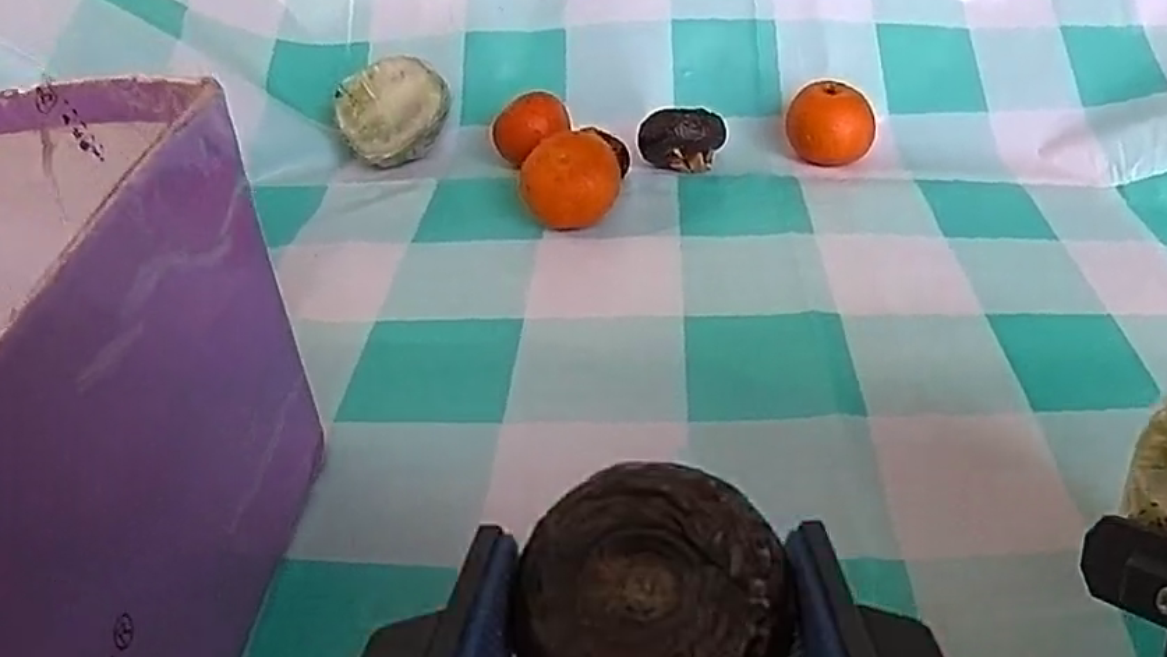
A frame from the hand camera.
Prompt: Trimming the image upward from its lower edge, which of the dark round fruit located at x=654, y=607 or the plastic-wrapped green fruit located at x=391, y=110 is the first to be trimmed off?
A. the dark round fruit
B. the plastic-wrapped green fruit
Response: A

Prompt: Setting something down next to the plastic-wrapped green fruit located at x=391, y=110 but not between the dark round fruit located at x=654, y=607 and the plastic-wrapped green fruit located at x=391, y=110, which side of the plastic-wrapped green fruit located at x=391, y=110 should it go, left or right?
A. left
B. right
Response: A

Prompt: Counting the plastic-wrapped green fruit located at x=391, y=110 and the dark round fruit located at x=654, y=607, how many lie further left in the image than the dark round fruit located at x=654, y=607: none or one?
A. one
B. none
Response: A

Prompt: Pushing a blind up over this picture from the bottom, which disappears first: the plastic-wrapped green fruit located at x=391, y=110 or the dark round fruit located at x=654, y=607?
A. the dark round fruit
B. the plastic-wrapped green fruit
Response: A

